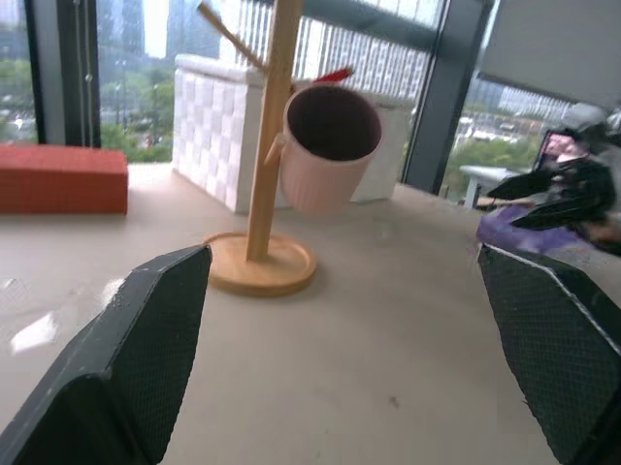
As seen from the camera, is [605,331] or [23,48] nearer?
[605,331]

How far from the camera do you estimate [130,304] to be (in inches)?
2.61

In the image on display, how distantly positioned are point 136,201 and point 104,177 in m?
0.055

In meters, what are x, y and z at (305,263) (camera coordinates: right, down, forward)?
(-0.006, 0.030, 0.386)

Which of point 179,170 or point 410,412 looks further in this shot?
point 179,170

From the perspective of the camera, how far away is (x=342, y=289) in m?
0.372

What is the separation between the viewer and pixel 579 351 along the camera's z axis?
0.063 m

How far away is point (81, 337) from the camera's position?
0.202 ft

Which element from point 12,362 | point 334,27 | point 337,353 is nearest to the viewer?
point 12,362

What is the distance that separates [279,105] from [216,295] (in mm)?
171

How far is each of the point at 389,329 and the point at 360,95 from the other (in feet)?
0.636

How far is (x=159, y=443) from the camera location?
0.225ft

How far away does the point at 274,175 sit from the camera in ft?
1.177

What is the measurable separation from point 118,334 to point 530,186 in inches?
18.53

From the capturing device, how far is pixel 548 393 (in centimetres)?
7.1

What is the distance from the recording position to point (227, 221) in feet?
1.597

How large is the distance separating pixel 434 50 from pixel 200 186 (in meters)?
1.141

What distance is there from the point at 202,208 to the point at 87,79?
486mm

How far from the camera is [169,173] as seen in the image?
2.134 feet

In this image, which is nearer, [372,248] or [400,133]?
[372,248]

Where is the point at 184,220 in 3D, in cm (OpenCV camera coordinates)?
(-15.3, -1.7, 46.5)

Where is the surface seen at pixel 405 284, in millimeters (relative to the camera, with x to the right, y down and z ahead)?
(98, 53, 401)

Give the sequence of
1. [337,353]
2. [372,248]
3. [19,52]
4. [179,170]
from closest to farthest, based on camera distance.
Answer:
1. [337,353]
2. [372,248]
3. [179,170]
4. [19,52]
